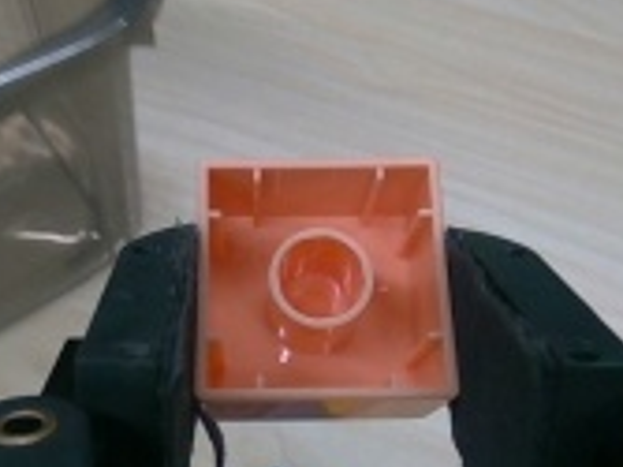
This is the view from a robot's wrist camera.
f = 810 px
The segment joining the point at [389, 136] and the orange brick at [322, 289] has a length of 0.251 m.
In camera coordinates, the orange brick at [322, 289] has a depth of 0.100 m.
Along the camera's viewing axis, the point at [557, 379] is 0.073 m out.
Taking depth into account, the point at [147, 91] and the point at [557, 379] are 0.306 m apart.
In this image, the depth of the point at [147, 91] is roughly 0.354 m.
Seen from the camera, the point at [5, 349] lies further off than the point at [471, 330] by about 0.198 m.
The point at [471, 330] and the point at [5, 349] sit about 0.239 m from each other.
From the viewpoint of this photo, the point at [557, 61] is 0.370 m away.
